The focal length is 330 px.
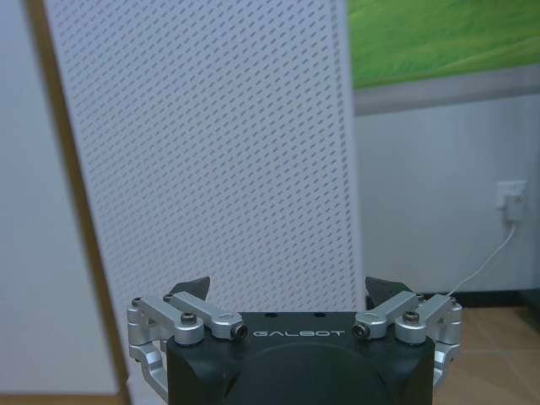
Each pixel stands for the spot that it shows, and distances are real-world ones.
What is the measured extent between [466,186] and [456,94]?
0.291 metres

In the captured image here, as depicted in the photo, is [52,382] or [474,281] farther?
[474,281]

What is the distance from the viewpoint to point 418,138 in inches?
41.82

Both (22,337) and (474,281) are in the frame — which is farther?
(474,281)

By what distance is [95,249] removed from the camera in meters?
0.769

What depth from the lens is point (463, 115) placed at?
102.6 centimetres

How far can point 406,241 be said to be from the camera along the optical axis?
114.6cm

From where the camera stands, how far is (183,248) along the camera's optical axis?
0.686m

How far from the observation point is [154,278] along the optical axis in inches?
28.06

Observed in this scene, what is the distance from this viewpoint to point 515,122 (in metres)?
1.008

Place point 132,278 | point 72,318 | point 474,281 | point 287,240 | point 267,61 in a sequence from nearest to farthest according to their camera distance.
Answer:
point 267,61
point 287,240
point 132,278
point 72,318
point 474,281

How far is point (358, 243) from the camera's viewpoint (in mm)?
639

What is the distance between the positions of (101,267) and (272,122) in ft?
1.744

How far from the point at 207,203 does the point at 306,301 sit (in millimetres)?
280

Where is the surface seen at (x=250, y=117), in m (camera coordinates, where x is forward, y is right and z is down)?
(0.603, -0.039, -0.162)

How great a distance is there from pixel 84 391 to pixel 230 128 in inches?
31.59

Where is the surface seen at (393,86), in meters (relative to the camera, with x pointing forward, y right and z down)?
(1.037, 0.383, -0.378)

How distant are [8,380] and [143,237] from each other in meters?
0.632

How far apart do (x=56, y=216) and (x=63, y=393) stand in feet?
1.665

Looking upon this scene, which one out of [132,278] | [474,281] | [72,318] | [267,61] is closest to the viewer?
[267,61]

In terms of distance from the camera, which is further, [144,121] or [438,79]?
[438,79]

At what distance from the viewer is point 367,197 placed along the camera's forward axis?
3.693 feet

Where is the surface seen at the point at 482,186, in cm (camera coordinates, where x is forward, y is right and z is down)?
(106.5, 68.2, -6.6)
